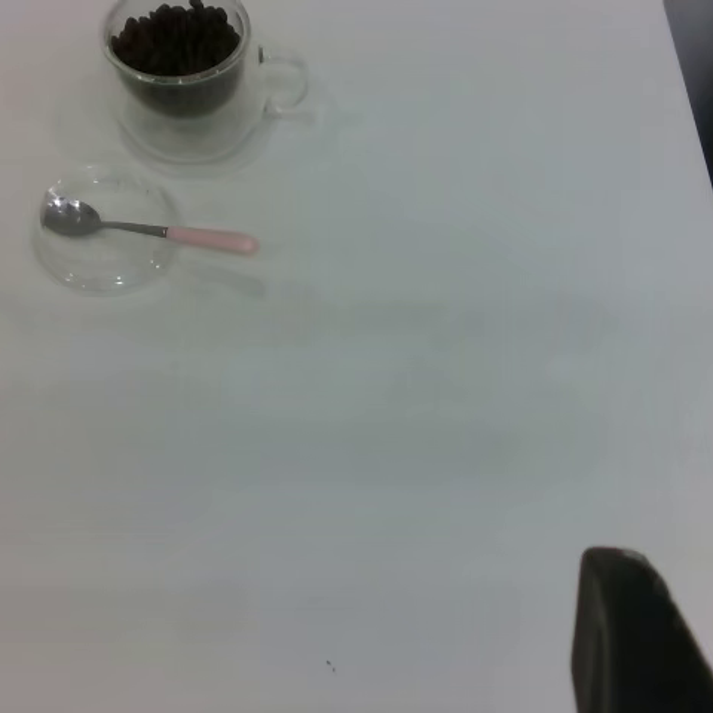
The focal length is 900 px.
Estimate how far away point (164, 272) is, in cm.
53.9
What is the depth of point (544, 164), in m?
0.59
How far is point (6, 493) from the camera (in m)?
0.47
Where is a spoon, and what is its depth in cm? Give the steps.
Location: (73, 219)
Opposite edges: (42, 213), (257, 249)
Span in the image = √((257 − 42)² + (249 − 213)²) = 218 px
Actual span ≈ 13.3 cm
Depth = focal length × actual span ÷ span in the image = 900 × 13.3 ÷ 218 = 54.9 cm
